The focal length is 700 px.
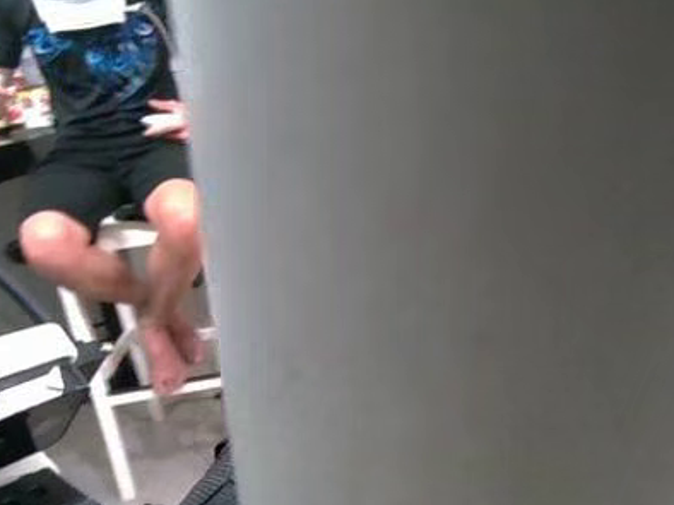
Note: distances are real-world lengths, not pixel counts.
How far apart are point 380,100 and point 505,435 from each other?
0.078ft

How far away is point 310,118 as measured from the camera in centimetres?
4.5

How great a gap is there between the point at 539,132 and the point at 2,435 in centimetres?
22.4

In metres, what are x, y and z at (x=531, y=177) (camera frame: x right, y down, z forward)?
(0.012, -0.004, 0.041)

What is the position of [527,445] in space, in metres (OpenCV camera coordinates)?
(0.013, 0.013, 0.046)

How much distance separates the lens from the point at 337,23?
0.043 m

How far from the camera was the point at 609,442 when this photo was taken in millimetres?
45

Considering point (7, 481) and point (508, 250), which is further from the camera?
point (7, 481)

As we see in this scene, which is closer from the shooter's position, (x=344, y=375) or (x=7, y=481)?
(x=344, y=375)

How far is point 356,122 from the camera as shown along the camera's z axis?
44 mm

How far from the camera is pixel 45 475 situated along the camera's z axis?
9.96 inches

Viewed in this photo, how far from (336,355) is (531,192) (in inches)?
0.70

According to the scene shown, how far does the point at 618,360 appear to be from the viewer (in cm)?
4.3

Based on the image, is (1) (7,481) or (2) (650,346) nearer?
(2) (650,346)

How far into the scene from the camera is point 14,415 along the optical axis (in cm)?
21.6

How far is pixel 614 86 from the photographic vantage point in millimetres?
39

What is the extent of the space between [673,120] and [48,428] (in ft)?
0.787

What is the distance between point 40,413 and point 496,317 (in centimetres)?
21.7

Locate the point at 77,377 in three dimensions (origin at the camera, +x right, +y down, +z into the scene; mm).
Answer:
(-87, 42, 234)

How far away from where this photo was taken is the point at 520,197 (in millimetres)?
41
